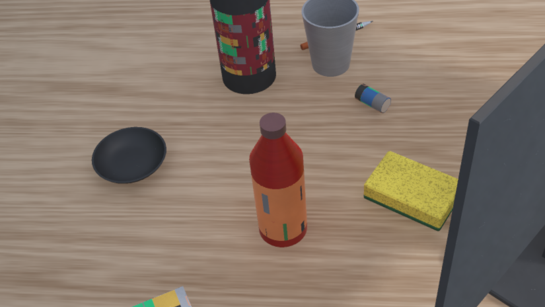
What's the range from the camera to the bottle near [279, 184]? -> 86.7 cm
Camera-to-cup near [331, 40] range? -> 110.9 cm
Which is farther out, the spot at pixel [41, 14] or the spot at pixel [121, 142]? -> The spot at pixel [41, 14]
Determine whether the spot at pixel [153, 131] is located at a distance greater than 50 cm from the camera. Write 1 for yes and 0 for no. -> 1
How far away from the viewer does the battery near [372, 98] sit? -> 110.5 cm
Is the spot at pixel [402, 266] farther from the camera than the spot at pixel [263, 75], or is it the other way around? -> The spot at pixel [263, 75]
distance from camera to the bowl near [129, 155]? -> 108.8 cm
From where this photo was taken, how far away is the spot at pixel [238, 120]? -> 112.6 cm
